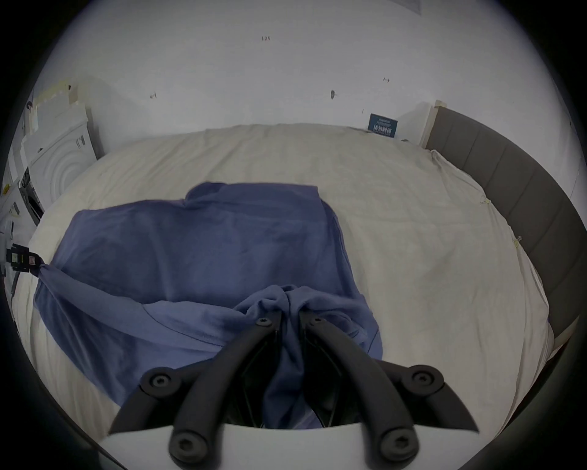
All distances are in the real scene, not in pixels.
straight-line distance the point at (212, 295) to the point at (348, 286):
5.5 in
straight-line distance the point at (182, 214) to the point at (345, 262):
9.0 in
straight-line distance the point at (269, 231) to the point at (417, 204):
12.0 in
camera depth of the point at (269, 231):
8.3 in
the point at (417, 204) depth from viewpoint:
11.8 in
